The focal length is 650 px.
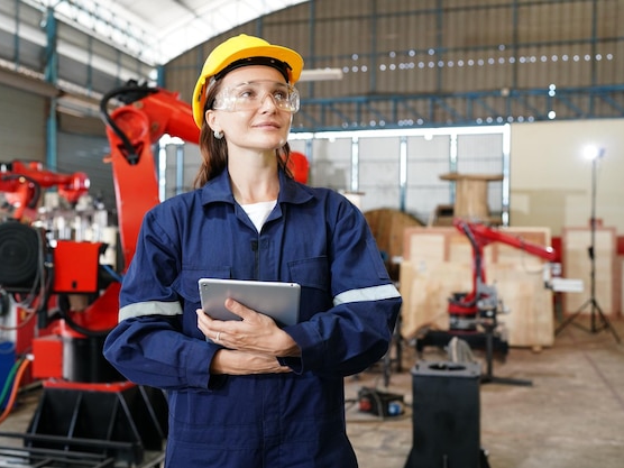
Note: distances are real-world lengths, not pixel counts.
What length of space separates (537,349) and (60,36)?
38.1 feet

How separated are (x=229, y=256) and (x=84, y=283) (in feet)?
9.32

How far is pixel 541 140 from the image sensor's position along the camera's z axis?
1383 centimetres

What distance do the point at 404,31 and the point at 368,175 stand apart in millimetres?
4013

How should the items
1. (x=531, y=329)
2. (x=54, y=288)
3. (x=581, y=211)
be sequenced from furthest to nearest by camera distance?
1. (x=581, y=211)
2. (x=531, y=329)
3. (x=54, y=288)

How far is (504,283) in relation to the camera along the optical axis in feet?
30.9

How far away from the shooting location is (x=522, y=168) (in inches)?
549

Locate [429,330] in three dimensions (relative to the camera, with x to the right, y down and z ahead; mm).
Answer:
(1445, 1190, 8030)

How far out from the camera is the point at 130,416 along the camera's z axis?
174 inches

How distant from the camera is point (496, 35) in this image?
55.4 ft

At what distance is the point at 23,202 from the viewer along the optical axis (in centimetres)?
634

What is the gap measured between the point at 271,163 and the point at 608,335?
10211 millimetres

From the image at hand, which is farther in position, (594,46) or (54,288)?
(594,46)

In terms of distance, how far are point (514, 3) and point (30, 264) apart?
1570cm

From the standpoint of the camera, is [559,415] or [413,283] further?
[413,283]

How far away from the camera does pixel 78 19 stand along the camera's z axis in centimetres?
1456

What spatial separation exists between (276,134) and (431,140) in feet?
50.8

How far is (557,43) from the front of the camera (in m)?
16.5

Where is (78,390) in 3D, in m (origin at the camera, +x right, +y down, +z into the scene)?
(-1.63, 1.09, 4.49)

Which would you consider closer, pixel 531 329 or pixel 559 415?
pixel 559 415

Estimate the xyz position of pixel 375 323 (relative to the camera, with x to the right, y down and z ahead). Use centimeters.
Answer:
(17, 24, 170)

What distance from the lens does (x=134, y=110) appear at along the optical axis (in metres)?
4.34

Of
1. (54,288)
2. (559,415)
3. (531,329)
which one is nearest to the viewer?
(54,288)
